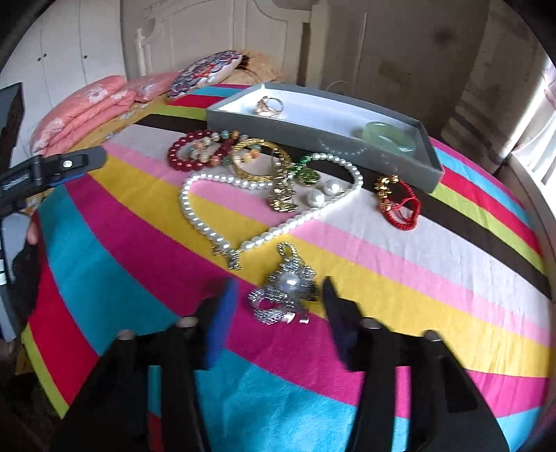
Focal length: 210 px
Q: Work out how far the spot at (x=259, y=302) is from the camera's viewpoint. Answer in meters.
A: 0.122
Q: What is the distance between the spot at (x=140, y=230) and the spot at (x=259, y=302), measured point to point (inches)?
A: 4.6
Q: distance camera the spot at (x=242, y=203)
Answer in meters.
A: 0.173
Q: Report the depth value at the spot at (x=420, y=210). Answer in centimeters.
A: 18.1
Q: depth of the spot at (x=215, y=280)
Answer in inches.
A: 5.2
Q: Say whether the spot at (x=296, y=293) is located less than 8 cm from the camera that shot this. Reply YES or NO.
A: NO
